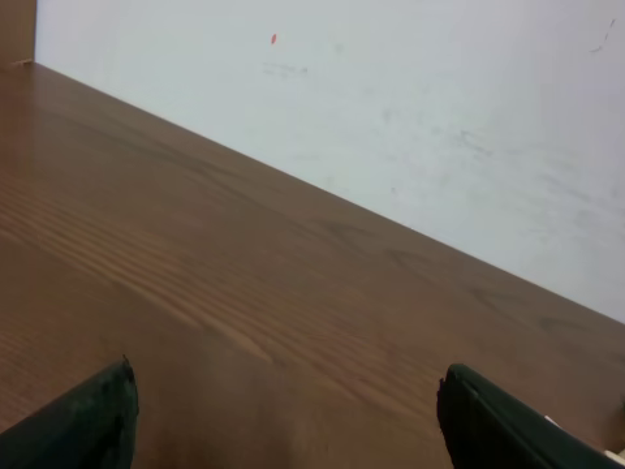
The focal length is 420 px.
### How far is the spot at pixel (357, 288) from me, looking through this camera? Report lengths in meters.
0.439 m

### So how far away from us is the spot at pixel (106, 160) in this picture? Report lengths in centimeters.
45.8 cm

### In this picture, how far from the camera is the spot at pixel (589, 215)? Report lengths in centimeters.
56.6 cm

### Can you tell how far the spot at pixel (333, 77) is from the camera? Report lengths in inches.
21.5 in

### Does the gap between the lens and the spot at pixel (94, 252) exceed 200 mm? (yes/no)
yes

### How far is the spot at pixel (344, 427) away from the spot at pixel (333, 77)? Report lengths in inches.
16.6 in

